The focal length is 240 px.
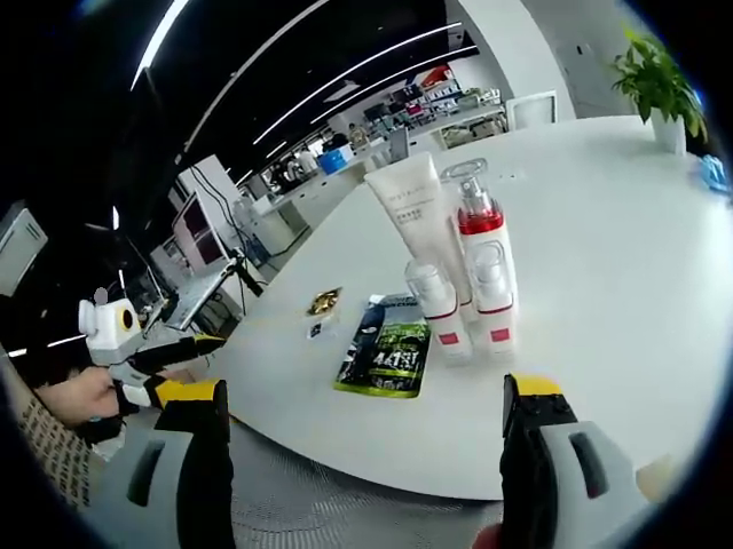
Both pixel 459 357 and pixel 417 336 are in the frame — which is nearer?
pixel 459 357

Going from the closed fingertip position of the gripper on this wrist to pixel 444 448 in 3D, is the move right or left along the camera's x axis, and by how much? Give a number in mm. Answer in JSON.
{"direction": "right", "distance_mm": 57}

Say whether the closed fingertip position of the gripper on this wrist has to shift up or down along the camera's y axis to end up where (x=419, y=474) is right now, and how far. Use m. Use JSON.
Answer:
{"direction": "down", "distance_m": 0.113}

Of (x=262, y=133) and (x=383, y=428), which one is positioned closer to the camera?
(x=383, y=428)

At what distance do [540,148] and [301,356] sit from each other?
0.83 meters

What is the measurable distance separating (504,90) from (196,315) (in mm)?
3095

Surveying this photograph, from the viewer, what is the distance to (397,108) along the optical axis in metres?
4.07

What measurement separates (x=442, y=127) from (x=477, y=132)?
5.341 ft

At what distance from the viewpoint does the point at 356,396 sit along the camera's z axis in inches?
9.78

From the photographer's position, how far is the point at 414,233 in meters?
0.21

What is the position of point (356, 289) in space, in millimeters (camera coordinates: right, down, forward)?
(-13, 29, 429)

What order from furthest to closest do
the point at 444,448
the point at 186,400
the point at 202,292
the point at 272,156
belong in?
the point at 272,156 > the point at 202,292 > the point at 444,448 > the point at 186,400

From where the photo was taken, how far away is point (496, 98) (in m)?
2.83

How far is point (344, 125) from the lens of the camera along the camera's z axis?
4759 mm

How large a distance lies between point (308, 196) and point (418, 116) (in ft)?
9.74

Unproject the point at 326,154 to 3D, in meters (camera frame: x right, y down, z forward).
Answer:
(-0.443, -1.419, 2.604)

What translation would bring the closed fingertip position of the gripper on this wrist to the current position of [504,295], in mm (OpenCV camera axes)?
(85, -40, 17)

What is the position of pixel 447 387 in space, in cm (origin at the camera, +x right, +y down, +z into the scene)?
(8.0, 11.0, 20.4)

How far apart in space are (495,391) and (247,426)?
336 mm

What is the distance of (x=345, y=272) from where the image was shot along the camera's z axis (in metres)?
0.51

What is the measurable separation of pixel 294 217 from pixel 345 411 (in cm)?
368.1

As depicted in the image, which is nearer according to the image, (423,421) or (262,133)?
(423,421)

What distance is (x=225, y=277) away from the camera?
1.955 feet

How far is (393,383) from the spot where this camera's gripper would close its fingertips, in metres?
0.13

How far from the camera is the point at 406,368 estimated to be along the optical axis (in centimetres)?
24.4

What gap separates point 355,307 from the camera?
1.276 ft

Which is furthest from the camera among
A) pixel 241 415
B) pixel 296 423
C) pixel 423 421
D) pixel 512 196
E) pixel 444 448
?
pixel 512 196
